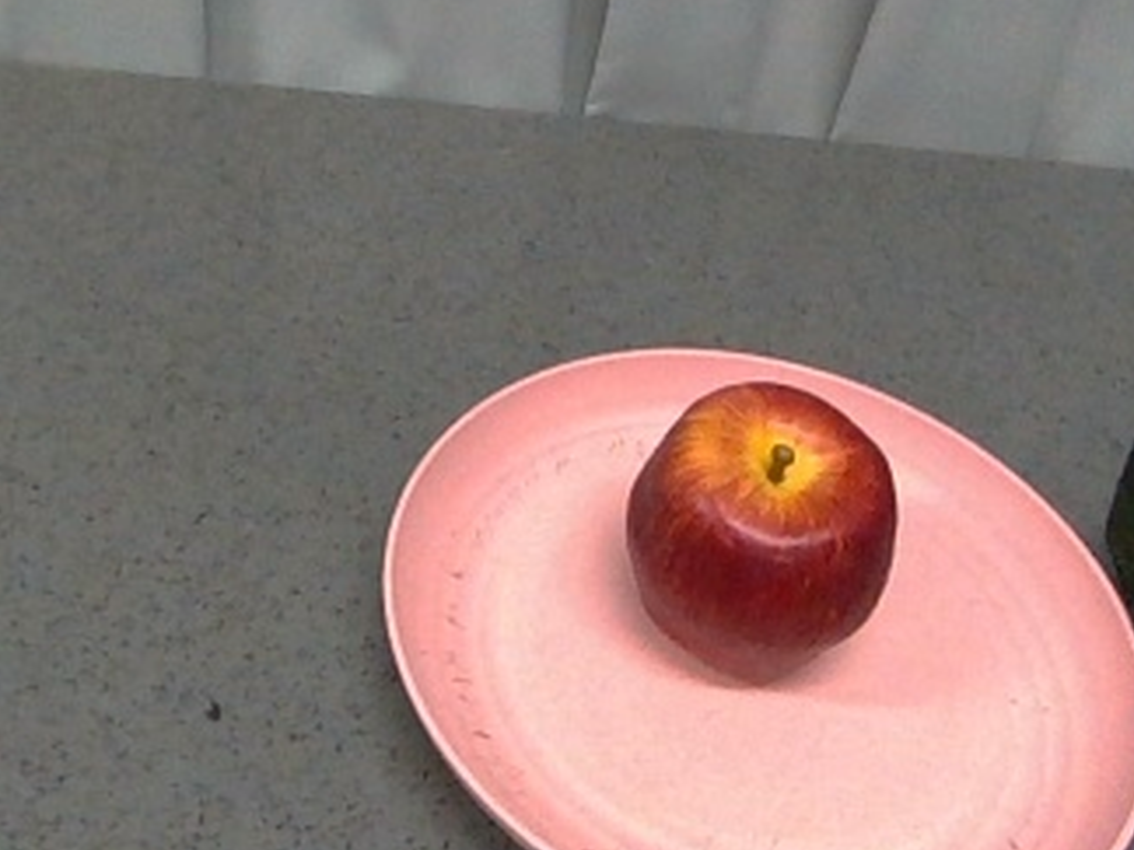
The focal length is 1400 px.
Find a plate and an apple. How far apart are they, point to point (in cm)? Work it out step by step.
Plate: pixel (897, 806), depth ≈ 39.6 cm
Apple: pixel (764, 491), depth ≈ 39.8 cm
Difference across the image ≈ 9.7 cm
Depth difference = 39.8 - 39.6 = 0.2 cm
Straight-line distance = sqrt(difference across the image^2 + depth difference^2) = sqrt(9.7^2 + 0.2^2) = 9.7 cm
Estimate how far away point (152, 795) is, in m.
0.393
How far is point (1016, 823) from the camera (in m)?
0.388
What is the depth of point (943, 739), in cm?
41.2
